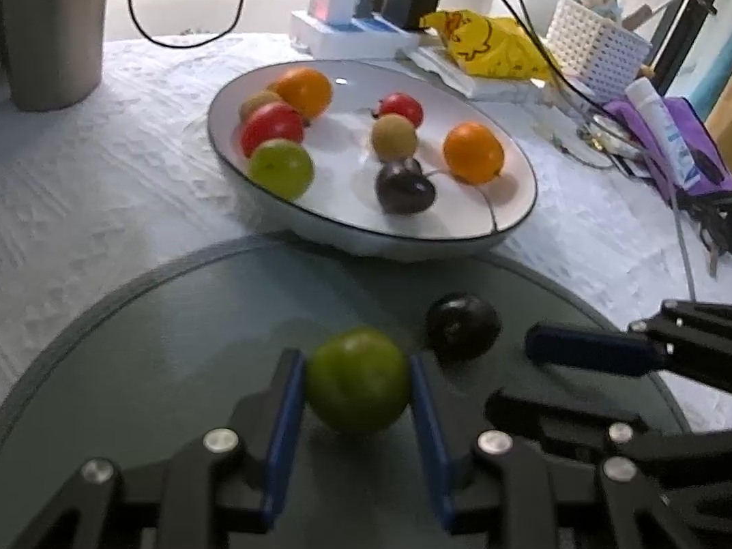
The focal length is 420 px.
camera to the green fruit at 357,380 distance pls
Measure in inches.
Depth: 4.3 in.
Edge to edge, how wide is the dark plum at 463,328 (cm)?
I'd say 3.0 cm.
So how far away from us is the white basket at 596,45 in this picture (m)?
It's roughly 0.356 m from the lens.
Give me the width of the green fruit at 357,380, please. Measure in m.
Maybe 0.031 m.
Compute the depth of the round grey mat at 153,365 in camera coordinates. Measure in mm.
Estimated at 128 mm.
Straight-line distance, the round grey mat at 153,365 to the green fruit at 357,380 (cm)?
~7.2 cm
